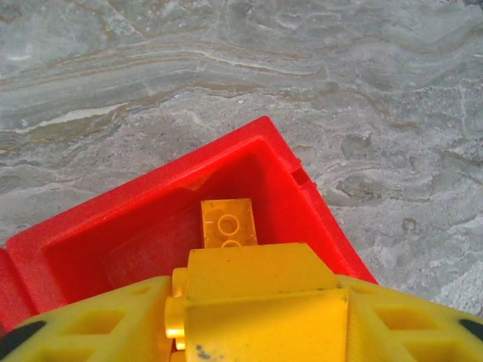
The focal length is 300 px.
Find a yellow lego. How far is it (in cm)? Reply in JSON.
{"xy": [229, 225], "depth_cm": 17.9}
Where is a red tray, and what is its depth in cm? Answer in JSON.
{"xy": [119, 256], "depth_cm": 17.9}
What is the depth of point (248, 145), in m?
0.140
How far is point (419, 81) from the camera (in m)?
0.289
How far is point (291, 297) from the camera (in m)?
0.068
